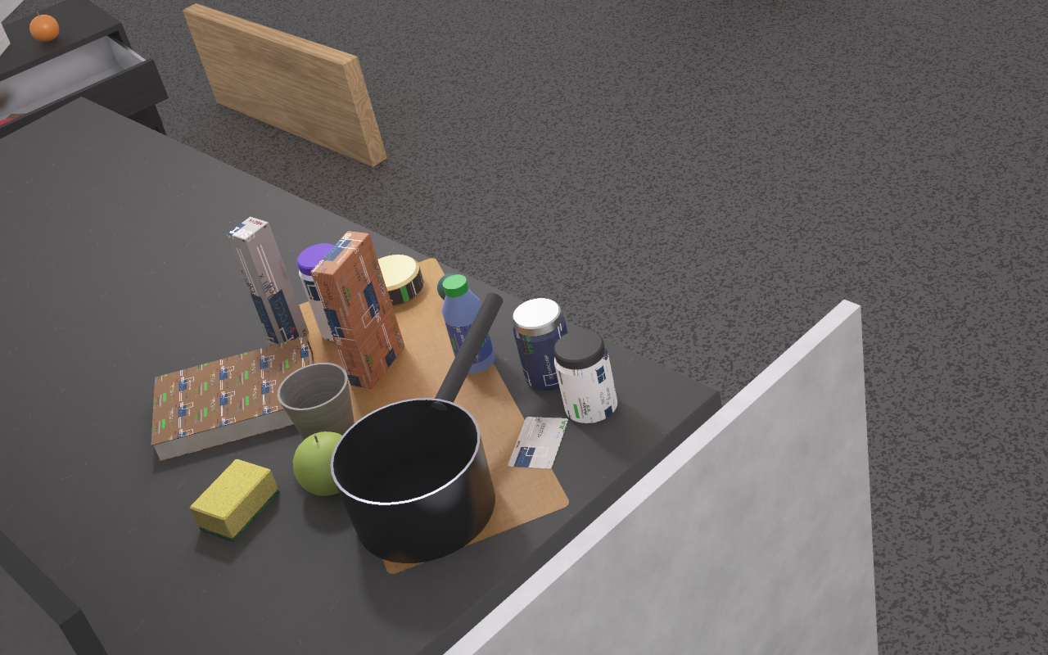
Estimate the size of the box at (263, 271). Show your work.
Real span ≈ 18.0 cm
Edges: (245, 220), (289, 340)
Span in pixels = sqrt((289 - 245)^2 + (340 - 220)^2) = 128 px
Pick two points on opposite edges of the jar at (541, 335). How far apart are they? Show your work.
Real span ≈ 11.3 cm
Edges: (533, 300), (554, 388)
Span in pixels = sqrt((554 - 533)^2 + (388 - 300)^2) = 90 px
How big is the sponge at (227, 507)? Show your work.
Real span ≈ 10.0 cm
Edges: (205, 531), (265, 468)
Span in pixels = sqrt((265 - 205)^2 + (531 - 468)^2) = 87 px
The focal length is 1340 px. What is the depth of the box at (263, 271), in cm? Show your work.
Depth = focal length * real span / span in pixels = 1340 * 18.0 / 128 = 188.4 cm
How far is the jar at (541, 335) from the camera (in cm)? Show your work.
Depth = focal length * real span / span in pixels = 1340 * 11.3 / 90 = 168.2 cm
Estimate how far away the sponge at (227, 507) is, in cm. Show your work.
Depth = focal length * real span / span in pixels = 1340 * 10.0 / 87 = 154.0 cm
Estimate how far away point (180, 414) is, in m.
1.721
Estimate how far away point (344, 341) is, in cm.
169.7
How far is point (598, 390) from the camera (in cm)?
156.8
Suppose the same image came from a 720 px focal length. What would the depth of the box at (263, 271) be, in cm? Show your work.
Depth = focal length * real span / span in pixels = 720 * 18.0 / 128 = 101.2 cm
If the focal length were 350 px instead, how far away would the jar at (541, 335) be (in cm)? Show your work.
Depth = focal length * real span / span in pixels = 350 * 11.3 / 90 = 43.9 cm
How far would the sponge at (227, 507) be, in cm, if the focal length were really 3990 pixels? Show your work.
Depth = focal length * real span / span in pixels = 3990 * 10.0 / 87 = 458.6 cm
